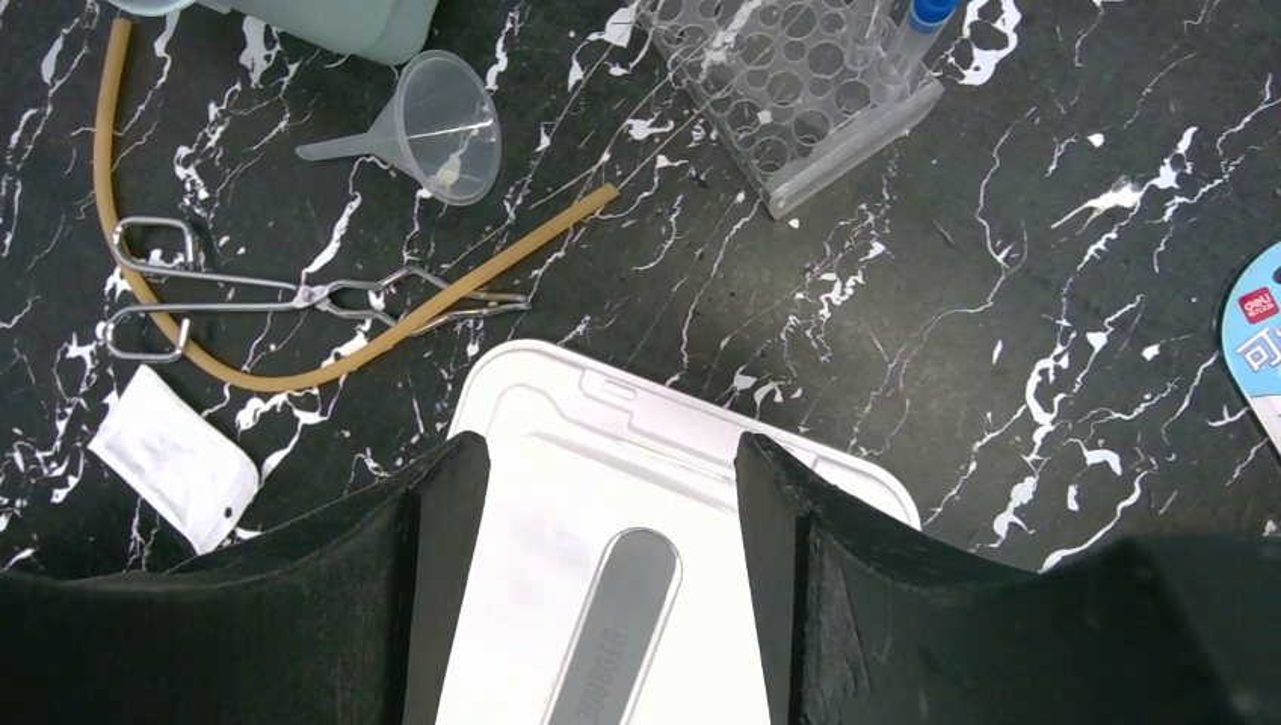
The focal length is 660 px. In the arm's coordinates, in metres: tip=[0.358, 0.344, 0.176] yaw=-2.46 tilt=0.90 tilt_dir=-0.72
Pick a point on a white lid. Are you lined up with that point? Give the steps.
White lid: pixel (606, 600)
Spot straight below the gripper: (687, 410)
Offset right in the image: about -0.037 m
Offset up in the image: about -0.086 m
Image right, in the arm's axes = (cos(yaw), sin(yaw)) = (cos(-2.46), sin(-2.46)) = (-0.777, -0.630)
Image up, in the arm's axes = (-sin(yaw), cos(yaw)) = (0.630, -0.777)
Move = offset right * image right + offset up * image up = -0.037 * (-0.777, -0.630) + (-0.086) * (0.630, -0.777) = (-0.025, 0.090) m
New position = tip + move = (0.358, 0.344) + (-0.025, 0.090) = (0.333, 0.434) m
Length of the move = sqrt((-0.025)^2 + 0.090^2) = 0.093 m
Lined up (within 0.02 m)? 0.093 >= 0.02, so no
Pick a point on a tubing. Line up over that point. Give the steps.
Tubing: pixel (286, 384)
Spot straight below the gripper: (687, 410)
Offset right in the image: about -0.208 m
Offset up in the image: about 0.013 m
Image right, in the arm's axes = (cos(yaw), sin(yaw)) = (cos(-2.46), sin(-2.46)) = (-0.777, -0.630)
Image up, in the arm's axes = (-sin(yaw), cos(yaw)) = (0.630, -0.777)
Move = offset right * image right + offset up * image up = -0.208 * (-0.777, -0.630) + 0.013 * (0.630, -0.777) = (0.170, 0.121) m
New position = tip + move = (0.358, 0.344) + (0.170, 0.121) = (0.528, 0.465) m
Length of the move = sqrt(0.170^2 + 0.121^2) = 0.209 m
Already lined up (within 0.02 m)? 0.209 >= 0.02, so no
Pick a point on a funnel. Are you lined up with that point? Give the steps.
Funnel: pixel (434, 136)
Spot straight below the gripper: (687, 410)
Offset right in the image: about -0.123 m
Offset up in the image: about 0.133 m
Image right, in the arm's axes = (cos(yaw), sin(yaw)) = (cos(-2.46), sin(-2.46)) = (-0.777, -0.630)
Image up, in the arm's axes = (-sin(yaw), cos(yaw)) = (0.630, -0.777)
Move = offset right * image right + offset up * image up = -0.123 * (-0.777, -0.630) + 0.133 * (0.630, -0.777) = (0.179, -0.026) m
New position = tip + move = (0.358, 0.344) + (0.179, -0.026) = (0.537, 0.318) m
Length of the move = sqrt(0.179^2 + (-0.026)^2) = 0.181 m
Lined up (within 0.02 m)? 0.181 >= 0.02, so no
